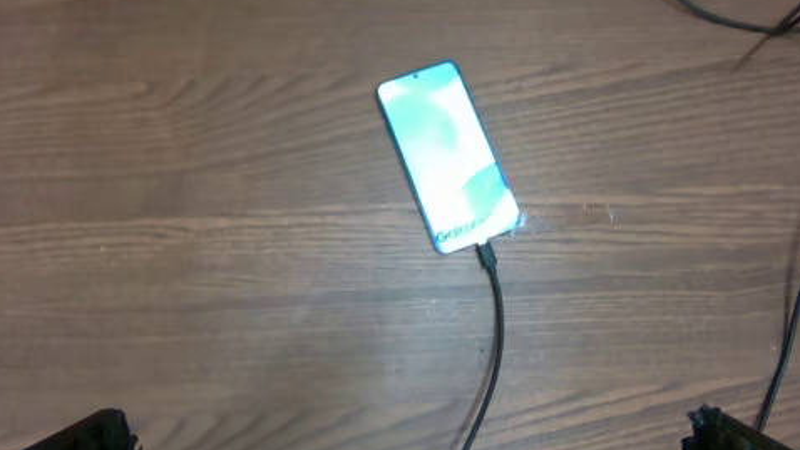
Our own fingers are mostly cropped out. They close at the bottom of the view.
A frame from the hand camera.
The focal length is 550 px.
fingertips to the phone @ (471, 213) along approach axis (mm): 347
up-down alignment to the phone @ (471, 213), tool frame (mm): down: 99
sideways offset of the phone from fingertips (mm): right: 62
